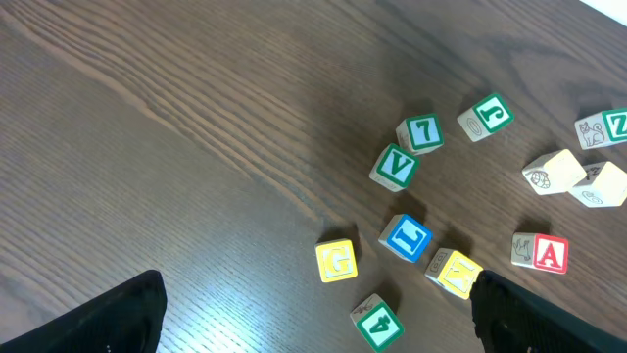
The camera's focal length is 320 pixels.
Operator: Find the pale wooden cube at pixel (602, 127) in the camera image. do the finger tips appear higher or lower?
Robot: In the camera image, the finger tips appear lower than the pale wooden cube at pixel (602, 127).
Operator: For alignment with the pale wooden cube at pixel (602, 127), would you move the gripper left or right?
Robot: Going by the photo, right.
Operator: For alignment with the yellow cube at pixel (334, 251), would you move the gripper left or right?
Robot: Going by the photo, right.
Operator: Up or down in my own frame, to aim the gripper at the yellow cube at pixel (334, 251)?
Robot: Move down.
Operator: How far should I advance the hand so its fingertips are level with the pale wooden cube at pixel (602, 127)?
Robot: 21.2 centimeters along the approach axis.
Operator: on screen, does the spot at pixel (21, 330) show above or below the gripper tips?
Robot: The spot at pixel (21, 330) appears below the gripper tips in the picture.
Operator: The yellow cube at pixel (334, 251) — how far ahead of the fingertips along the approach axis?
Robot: 13.8 centimeters along the approach axis.
